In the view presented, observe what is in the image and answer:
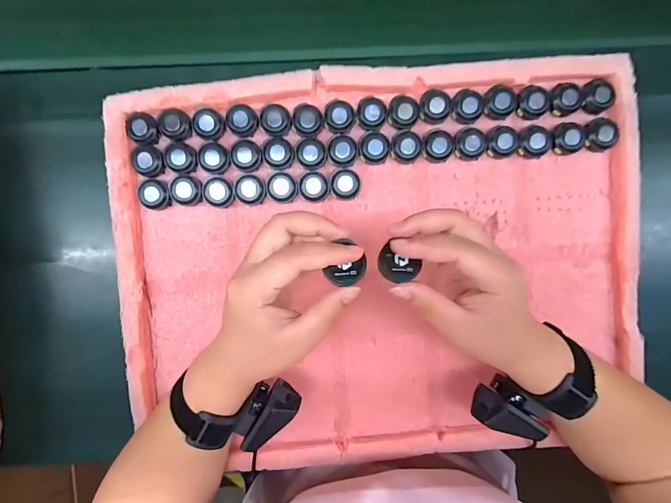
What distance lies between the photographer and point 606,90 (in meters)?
0.32

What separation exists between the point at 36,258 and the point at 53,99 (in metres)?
0.17

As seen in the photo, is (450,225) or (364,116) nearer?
(450,225)

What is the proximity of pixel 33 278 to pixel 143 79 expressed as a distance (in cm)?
25.1

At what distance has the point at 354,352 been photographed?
0.34m

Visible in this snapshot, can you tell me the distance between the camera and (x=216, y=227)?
337 millimetres

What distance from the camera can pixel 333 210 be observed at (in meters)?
0.34

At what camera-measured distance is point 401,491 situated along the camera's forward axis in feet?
0.94

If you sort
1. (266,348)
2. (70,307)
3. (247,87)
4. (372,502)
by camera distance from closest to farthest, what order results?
(266,348), (372,502), (247,87), (70,307)

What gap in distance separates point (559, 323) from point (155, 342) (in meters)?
0.41

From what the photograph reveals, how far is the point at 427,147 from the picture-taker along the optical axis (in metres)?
0.33

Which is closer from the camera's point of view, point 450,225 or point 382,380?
point 450,225

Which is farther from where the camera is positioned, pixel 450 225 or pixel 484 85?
pixel 484 85

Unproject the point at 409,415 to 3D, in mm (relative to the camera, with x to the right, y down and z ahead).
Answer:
(76, 167, 349)

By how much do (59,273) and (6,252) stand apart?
0.186 ft

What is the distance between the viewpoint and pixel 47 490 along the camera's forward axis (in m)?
0.58

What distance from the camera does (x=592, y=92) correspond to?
0.33 meters

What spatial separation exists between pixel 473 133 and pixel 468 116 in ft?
0.05

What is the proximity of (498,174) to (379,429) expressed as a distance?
28.2 cm

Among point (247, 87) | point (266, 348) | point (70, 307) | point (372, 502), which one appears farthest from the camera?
point (70, 307)

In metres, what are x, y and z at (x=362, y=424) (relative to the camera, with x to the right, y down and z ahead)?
(0.027, 0.175, 0.347)

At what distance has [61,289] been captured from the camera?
0.41 metres

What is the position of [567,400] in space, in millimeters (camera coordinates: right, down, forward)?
(178, 115, 262)
